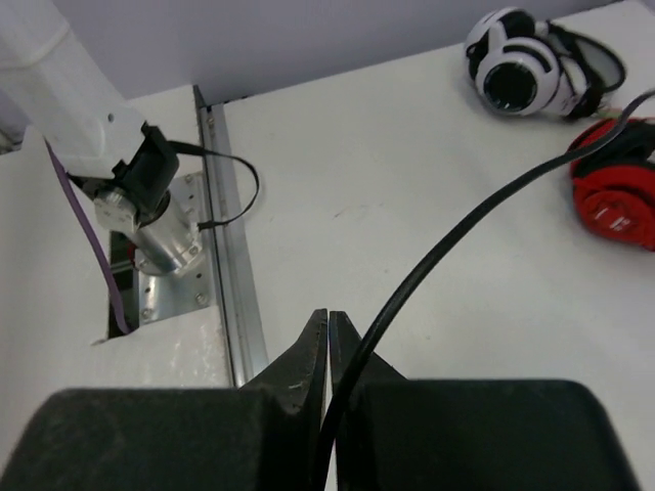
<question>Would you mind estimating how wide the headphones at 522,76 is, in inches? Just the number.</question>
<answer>7.2</answer>
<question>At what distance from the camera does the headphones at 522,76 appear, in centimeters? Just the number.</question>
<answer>47.7</answer>
